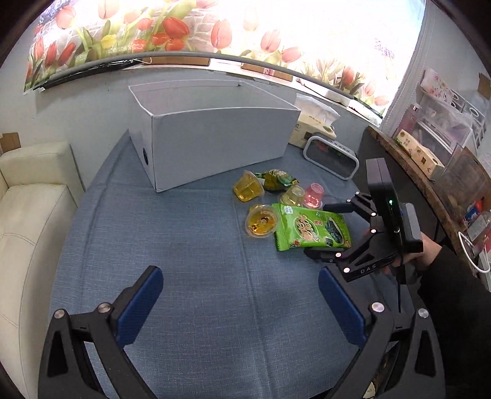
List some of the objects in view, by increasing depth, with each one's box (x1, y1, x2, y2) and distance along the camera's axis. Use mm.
- white box: [129, 80, 300, 192]; 211 mm
- clear plastic container: [246, 205, 279, 238]; 242 mm
- digital alarm clock: [303, 135, 359, 180]; 394 mm
- tissue box: [289, 112, 336, 149]; 419 mm

